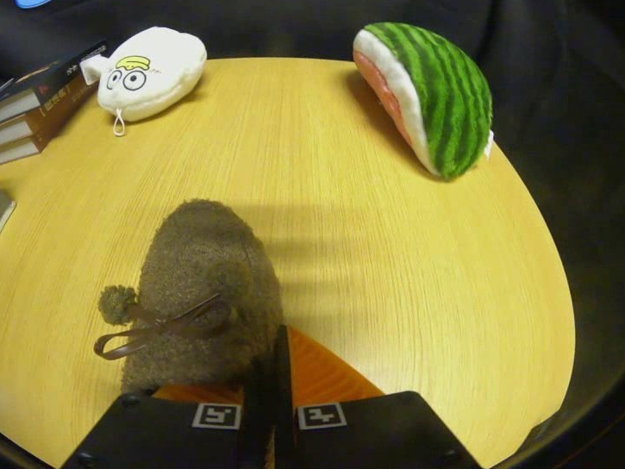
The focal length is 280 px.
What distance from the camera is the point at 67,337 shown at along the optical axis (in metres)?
0.15

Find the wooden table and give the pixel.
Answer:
(368,258)

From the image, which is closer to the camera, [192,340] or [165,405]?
[165,405]

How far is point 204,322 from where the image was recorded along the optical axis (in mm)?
111

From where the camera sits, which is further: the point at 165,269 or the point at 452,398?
the point at 452,398

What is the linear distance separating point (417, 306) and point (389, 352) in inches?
1.82

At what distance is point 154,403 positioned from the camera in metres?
0.06

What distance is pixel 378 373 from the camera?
0.17 m

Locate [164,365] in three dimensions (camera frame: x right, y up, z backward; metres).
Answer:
(-0.059, -0.065, -0.094)

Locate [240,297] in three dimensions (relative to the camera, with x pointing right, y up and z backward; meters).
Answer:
(-0.033, -0.034, -0.125)

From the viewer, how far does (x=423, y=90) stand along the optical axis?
226 mm

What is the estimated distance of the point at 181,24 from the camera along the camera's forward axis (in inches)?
16.36

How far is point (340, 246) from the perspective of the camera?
22.8 cm

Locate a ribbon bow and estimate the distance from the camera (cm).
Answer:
[161,327], 10.6 cm

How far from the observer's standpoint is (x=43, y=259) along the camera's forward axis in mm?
181

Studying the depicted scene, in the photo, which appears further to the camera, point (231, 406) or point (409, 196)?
point (409, 196)

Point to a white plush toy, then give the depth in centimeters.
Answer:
[148,72], 25.1 centimeters

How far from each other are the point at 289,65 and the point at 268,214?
15.88 inches

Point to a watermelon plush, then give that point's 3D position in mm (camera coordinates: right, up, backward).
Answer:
[433,94], at (122, 149, -223)

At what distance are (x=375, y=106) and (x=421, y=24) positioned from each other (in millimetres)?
456

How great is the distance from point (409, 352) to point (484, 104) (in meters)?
0.27

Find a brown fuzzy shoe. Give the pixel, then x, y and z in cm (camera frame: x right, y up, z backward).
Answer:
(200, 284), at (-5.2, -2.7, -12.3)
